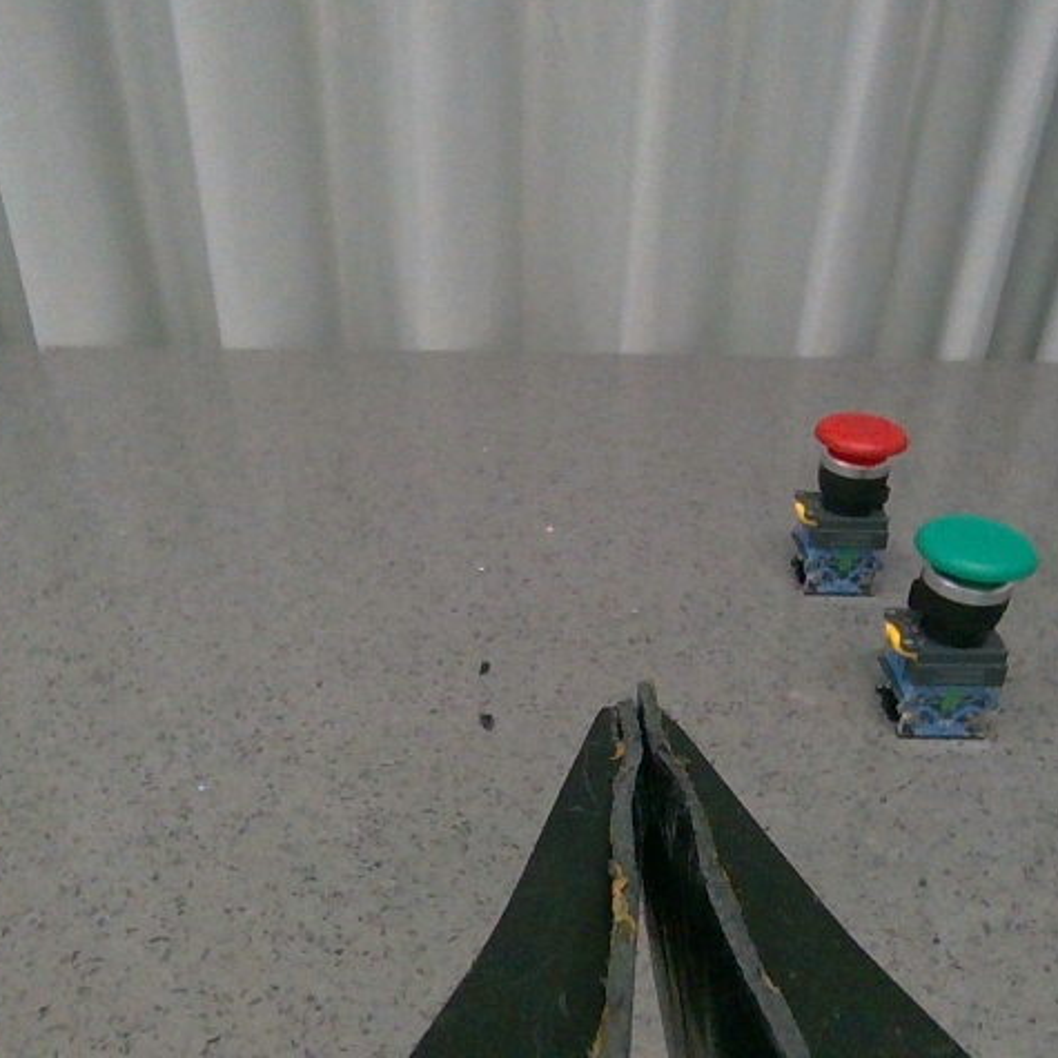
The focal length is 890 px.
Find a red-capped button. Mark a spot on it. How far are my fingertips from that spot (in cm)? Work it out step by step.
Where the fingertips would meet: at (614, 723), depth: about 10.2 cm
Red-capped button: at (860, 439), depth: about 37.1 cm
Ahead = object depth - fingertip depth = 37.1 - 10.2 = 26.9 cm
Right of the fingertips: about 12.7 cm
Down from the fingertips: about -6.2 cm
Total distance = sqrt(ahead^2 + right^2 + down^2) = sqrt(26.9^2 + 12.7^2 + (-6.2)^2) = 30.4 cm
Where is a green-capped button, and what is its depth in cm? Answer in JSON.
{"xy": [978, 551], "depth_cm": 29.1}
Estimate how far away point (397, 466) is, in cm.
52.6
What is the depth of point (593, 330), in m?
0.717
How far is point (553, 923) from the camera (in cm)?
6.7
